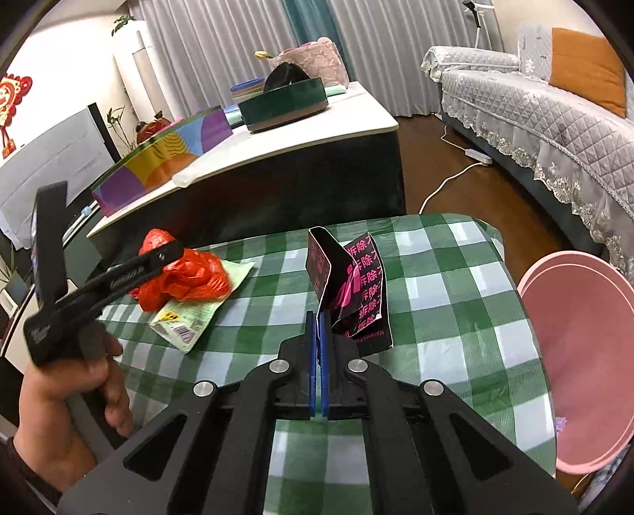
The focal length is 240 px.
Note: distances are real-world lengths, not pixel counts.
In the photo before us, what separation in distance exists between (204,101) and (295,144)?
2199mm

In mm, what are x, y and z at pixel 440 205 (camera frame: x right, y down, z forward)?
(418, -187, 735)

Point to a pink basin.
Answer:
(579, 357)

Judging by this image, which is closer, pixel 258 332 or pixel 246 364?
pixel 246 364

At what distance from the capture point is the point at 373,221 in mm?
248

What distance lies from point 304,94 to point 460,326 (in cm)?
34.1

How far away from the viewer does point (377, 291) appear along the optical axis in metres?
0.127

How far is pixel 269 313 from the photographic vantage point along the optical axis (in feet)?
0.667

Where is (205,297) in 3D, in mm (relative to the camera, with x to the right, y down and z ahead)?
(-109, 37, 220)

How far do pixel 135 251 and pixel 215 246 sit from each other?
0.627 ft

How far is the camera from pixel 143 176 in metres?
0.278

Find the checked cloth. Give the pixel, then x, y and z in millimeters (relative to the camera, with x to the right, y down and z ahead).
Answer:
(456, 301), at (103, 31, 157)

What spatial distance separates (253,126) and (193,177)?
0.491 feet

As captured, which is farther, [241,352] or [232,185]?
[232,185]

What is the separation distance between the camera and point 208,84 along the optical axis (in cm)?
156.1

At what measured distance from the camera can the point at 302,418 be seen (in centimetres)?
6.7

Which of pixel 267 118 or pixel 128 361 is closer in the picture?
pixel 128 361

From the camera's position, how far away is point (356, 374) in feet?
0.243

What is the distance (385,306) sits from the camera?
12.1cm
